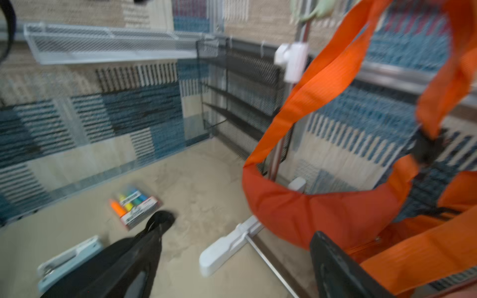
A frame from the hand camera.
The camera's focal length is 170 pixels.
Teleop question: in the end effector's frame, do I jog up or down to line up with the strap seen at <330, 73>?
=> Up
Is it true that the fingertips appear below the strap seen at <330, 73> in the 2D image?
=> Yes
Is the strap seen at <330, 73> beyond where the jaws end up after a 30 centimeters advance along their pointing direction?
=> No
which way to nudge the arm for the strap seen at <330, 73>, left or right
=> Right
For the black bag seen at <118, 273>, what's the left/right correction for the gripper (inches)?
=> 1.8 inches to the left
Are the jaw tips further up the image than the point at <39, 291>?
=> Yes
